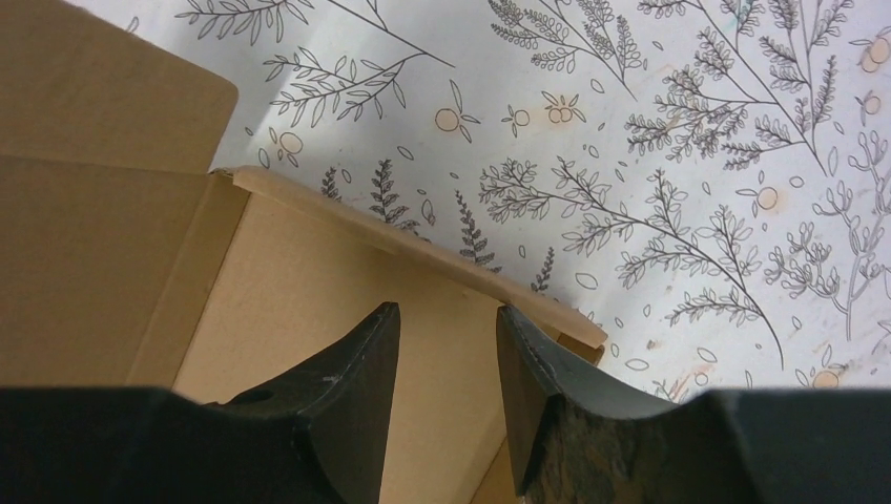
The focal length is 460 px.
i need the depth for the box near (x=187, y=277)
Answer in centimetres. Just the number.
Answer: 14.9
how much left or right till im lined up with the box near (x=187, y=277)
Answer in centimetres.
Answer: left by 8.6
